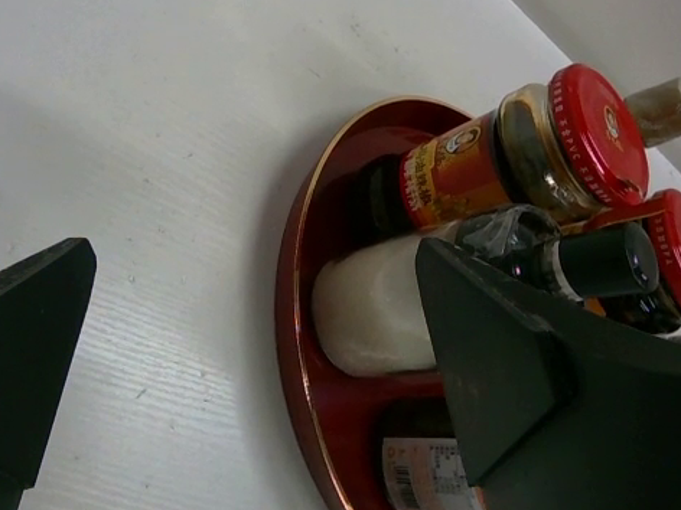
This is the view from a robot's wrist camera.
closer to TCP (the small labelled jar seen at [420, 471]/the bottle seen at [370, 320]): bottle
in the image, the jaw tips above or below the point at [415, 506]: above
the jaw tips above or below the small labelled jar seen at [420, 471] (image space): above
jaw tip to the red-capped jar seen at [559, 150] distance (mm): 145
